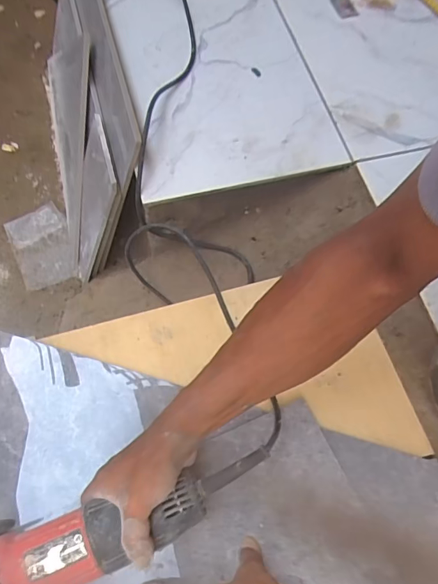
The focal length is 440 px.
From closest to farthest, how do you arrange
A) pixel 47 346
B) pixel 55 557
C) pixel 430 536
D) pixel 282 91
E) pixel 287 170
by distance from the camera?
pixel 55 557, pixel 430 536, pixel 47 346, pixel 287 170, pixel 282 91

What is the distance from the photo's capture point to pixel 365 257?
0.323m

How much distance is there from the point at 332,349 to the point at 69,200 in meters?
0.652

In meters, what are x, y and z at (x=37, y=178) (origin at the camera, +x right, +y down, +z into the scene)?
(-0.382, -0.235, 0.907)

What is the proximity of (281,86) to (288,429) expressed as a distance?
51.7cm

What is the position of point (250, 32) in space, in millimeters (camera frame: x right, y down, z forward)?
(50, -423, 752)

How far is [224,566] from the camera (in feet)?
1.341

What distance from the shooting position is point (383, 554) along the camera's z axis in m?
0.426

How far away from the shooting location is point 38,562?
1.110 feet

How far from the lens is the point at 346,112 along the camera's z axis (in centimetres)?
68.9

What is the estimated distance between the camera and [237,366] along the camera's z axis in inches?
14.09

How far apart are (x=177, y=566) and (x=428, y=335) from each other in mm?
389

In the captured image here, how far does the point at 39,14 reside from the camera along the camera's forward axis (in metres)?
1.113

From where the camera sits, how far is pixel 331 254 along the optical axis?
1.086ft

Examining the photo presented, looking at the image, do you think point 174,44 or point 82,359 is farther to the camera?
point 174,44

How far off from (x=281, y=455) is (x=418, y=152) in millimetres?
471

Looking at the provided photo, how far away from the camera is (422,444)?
19.78 inches

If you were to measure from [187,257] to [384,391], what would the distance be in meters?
0.341

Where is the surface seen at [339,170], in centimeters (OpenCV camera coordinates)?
(17.0, -17.0, 64.9)

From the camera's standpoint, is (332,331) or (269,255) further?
(269,255)

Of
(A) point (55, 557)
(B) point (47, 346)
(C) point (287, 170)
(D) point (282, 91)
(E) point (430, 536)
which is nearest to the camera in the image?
(A) point (55, 557)

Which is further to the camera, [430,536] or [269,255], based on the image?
[269,255]

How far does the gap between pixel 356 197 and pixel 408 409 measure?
0.961 ft
